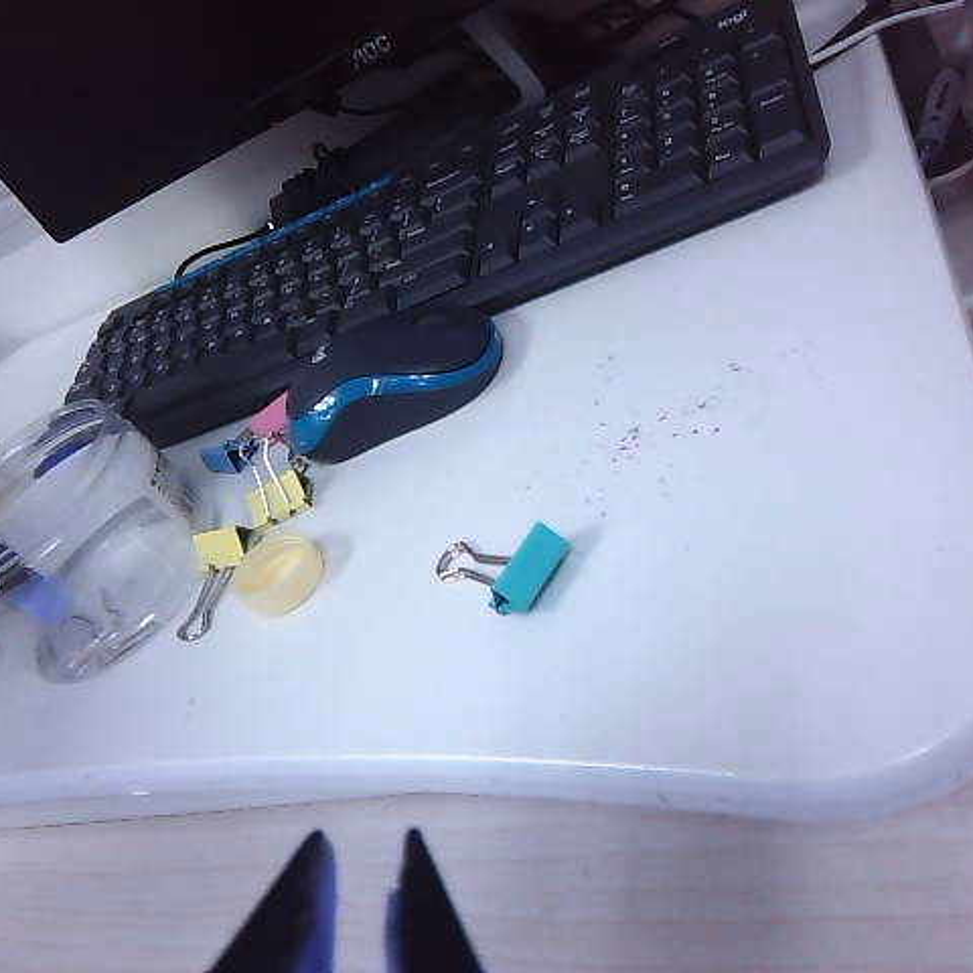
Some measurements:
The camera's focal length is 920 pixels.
tcp to the box at (104, 540) along the approach axis, how far
(Unit: millimetres) No need to be exact.
Answer:
227 mm
Which is nearer the gripper, the yellow tape roll at (278, 576) or the teal clip at (519, 568)?
Answer:
The teal clip
sideways offset the box at (104, 540) vs gripper
(Unit: millimetres) No need to be exact.
Answer:
132 mm left
How far laterally do the gripper fingers have to travel to be aligned with the keyboard at (467, 193) in millimetres? No need to be exact.
Answer:
5 mm right
